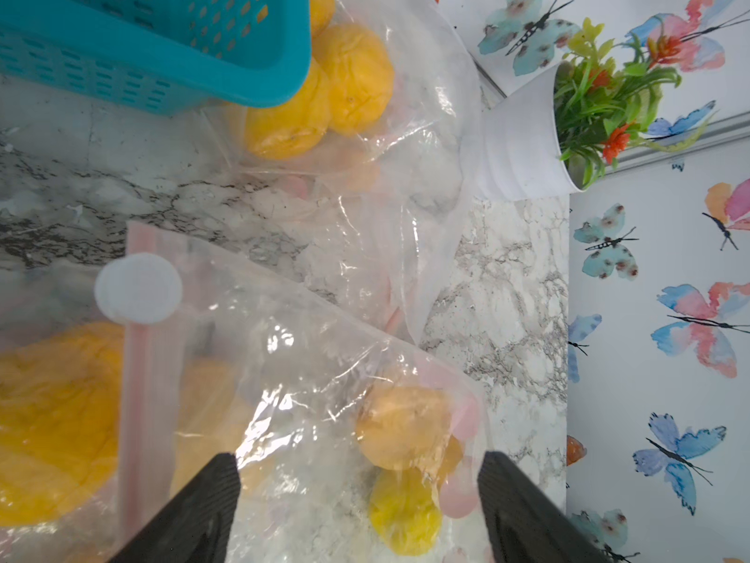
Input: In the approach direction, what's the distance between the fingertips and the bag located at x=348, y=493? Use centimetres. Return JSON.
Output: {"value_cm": 10.6}
